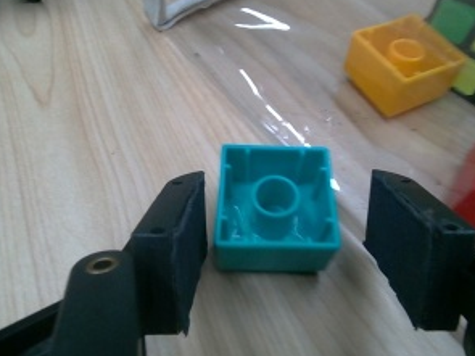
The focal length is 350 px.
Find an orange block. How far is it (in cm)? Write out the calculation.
Location: (404, 63)
Edge pixels: (366, 27), (436, 97)
Size in the image = √((436 - 366)² + (97 - 27)²) = 99 px
Real size ≈ 3.9 cm
Depth = focal length × real size / size in the image = 350 × 3.9 / 99 = 13.8 cm
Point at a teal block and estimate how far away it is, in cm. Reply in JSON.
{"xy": [277, 231], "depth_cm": 8.9}
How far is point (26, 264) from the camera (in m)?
0.105
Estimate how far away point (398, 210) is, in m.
0.076
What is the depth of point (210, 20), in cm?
17.4
